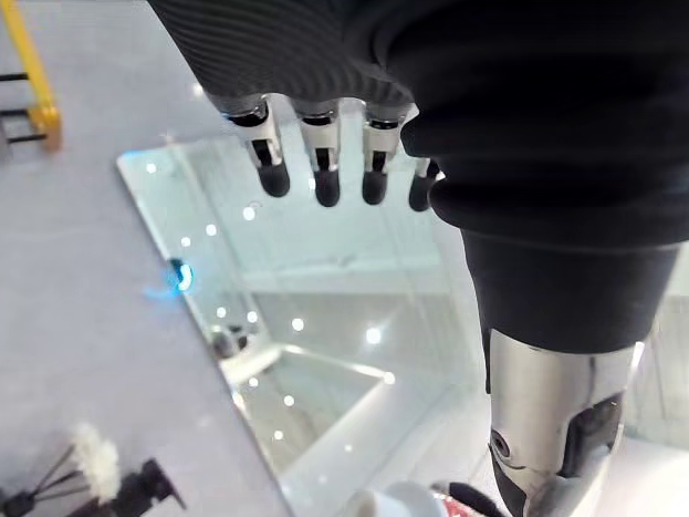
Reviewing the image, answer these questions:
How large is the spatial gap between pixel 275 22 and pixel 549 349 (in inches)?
3.17

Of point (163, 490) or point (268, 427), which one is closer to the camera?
point (163, 490)

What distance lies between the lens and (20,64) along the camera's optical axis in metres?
0.403

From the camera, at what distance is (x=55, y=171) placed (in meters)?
0.415

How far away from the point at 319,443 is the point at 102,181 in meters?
0.533

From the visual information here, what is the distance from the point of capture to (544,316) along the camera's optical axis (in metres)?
0.062

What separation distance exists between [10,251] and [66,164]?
0.121 meters

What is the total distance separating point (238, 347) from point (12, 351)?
0.255 m

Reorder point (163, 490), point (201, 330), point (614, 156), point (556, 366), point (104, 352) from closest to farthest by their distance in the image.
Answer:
point (614, 156), point (556, 366), point (163, 490), point (104, 352), point (201, 330)

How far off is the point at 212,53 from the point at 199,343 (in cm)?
48.6

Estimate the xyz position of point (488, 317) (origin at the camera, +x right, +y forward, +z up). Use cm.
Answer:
(3.2, 7.2, -1.3)

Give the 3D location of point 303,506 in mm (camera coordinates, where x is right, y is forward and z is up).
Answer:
(-70, 559, -427)

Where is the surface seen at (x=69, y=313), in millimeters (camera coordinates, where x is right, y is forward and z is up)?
(-333, 408, -67)

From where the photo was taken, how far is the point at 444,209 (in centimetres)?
6.5

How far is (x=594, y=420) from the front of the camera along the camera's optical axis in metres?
0.067

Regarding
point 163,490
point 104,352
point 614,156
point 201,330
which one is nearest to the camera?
point 614,156

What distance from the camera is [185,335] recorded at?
1.588 feet

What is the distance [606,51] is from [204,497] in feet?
2.031

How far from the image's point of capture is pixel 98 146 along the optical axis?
447 mm

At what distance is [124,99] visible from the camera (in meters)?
0.471

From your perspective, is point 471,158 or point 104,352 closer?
point 471,158

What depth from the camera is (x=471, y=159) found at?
2.19 inches

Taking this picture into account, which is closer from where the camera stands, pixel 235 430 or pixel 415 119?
pixel 415 119
